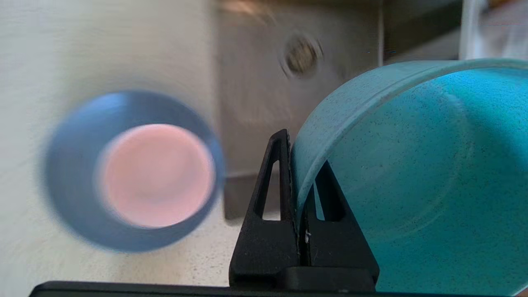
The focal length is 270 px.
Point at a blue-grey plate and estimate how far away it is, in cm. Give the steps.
Position in the image: (69, 173)
Edges: (61, 219), (206, 123)
Size in pixels = √((206 − 61)² + (219 − 123)²) = 174 px
True size ≈ 20.0 cm
Depth = focal length × true size ÷ size in pixels = 270 × 20.0 ÷ 174 = 31.0 cm
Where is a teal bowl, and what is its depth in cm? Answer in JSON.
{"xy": [412, 186], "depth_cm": 16.9}
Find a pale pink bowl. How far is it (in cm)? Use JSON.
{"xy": [156, 175], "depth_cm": 33.3}
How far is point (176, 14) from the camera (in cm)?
33.7
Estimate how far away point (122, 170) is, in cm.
32.1
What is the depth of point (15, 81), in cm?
29.0
